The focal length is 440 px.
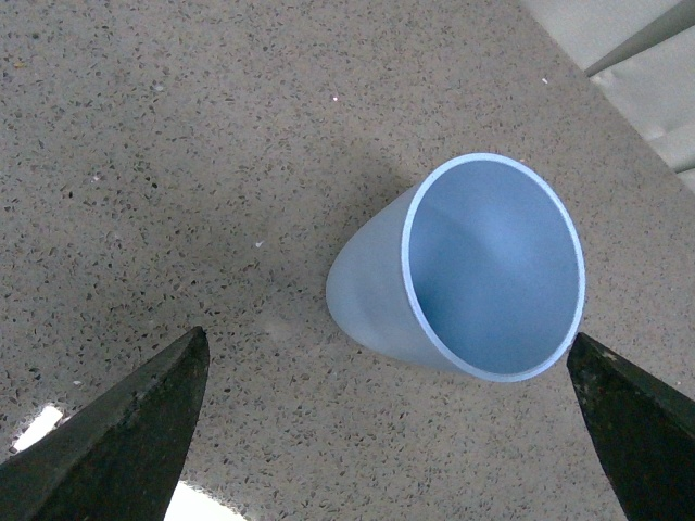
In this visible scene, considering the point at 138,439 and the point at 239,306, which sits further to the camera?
the point at 239,306

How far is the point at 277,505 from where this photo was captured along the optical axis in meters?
0.202

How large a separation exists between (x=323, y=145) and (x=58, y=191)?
13.0 cm

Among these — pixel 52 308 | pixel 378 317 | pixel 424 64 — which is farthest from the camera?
pixel 424 64

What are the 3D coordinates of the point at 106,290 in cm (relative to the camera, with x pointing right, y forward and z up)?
(-10.4, 18.7, -1.0)

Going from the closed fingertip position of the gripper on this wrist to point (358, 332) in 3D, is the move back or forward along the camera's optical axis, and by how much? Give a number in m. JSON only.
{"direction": "forward", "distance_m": 0.089}

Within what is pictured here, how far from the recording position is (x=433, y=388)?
246 millimetres

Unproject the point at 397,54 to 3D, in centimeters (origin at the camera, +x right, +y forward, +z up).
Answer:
(3.3, 27.6, 13.6)

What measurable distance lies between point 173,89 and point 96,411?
187 millimetres

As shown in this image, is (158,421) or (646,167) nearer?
(158,421)

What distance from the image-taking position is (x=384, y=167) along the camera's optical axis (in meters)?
0.257

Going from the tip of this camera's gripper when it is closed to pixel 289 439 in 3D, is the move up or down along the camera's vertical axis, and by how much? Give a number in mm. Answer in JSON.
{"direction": "down", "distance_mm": 61}

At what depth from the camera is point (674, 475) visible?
0.242 feet

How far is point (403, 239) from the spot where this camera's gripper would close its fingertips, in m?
0.042

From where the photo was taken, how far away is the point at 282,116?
23.6 centimetres

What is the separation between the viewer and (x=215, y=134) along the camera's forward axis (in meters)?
0.219

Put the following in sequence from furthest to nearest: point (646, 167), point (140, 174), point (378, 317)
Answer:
point (646, 167)
point (140, 174)
point (378, 317)

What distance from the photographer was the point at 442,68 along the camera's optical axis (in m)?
0.290

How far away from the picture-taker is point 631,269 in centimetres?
33.5

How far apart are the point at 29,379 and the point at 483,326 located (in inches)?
7.38

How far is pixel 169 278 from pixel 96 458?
14.5cm

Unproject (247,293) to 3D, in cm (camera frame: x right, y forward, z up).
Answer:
(-4.9, 21.2, -1.3)

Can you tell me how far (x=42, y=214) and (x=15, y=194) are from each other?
0.013 m

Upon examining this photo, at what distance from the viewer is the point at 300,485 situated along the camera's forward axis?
0.681 ft

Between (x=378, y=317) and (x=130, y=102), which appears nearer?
(x=378, y=317)

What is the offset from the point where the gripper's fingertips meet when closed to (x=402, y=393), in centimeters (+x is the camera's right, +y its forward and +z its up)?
(2.2, 13.5, -4.7)
